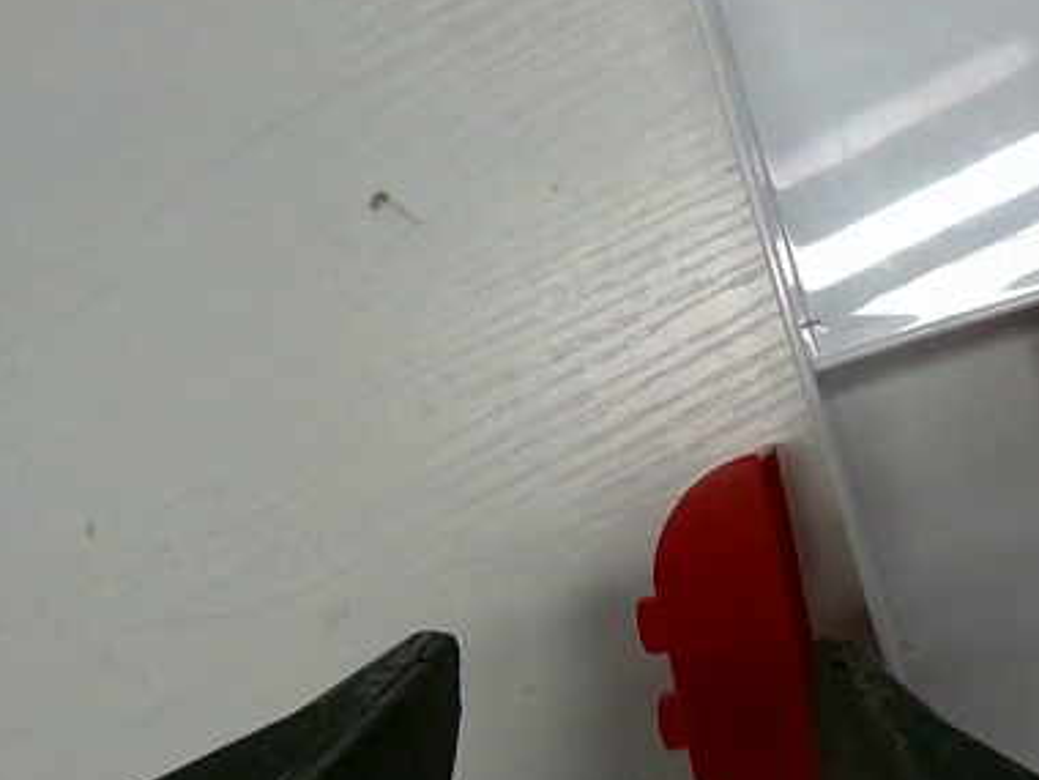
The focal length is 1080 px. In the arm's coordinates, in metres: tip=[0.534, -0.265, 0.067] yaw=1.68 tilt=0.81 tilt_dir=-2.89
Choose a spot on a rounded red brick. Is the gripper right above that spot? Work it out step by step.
Rounded red brick: at (745, 655)
Going straight down, the gripper lands at: (645, 646)
Offset right in the image: about 0.015 m
Offset up in the image: about -0.001 m
Image right, in the arm's axes = (cos(yaw), sin(yaw)) = (cos(1.68), sin(1.68)) = (-0.109, 0.994)
Image up, in the arm's axes = (-sin(yaw), cos(yaw)) = (-0.994, -0.109)
Move = offset right * image right + offset up * image up = 0.015 * (-0.109, 0.994) + (-0.001) * (-0.994, -0.109) = (-0.001, 0.015) m
Goal = tip + move = (0.534, -0.265) + (-0.001, 0.015) = (0.533, -0.250) m
Distance to move = sqrt((-0.001)^2 + 0.015^2) = 0.015 m
Lined up (within 0.02 m)? 0.015 < 0.02, so yes
